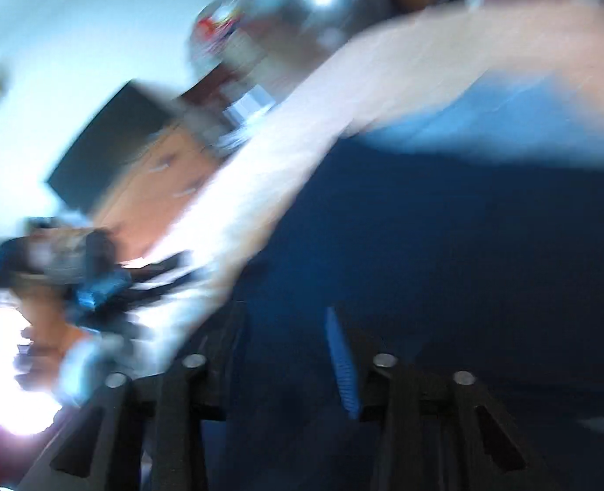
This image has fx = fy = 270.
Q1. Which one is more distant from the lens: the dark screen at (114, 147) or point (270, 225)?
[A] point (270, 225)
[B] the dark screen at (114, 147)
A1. B

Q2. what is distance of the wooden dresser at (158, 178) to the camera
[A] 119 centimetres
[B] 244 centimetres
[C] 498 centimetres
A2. A

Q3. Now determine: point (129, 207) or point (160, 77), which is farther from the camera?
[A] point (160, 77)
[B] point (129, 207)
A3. A

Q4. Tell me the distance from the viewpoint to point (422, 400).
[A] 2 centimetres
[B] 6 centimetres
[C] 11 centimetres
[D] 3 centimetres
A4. B

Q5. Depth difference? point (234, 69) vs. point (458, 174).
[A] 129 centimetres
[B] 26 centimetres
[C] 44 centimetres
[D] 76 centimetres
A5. A

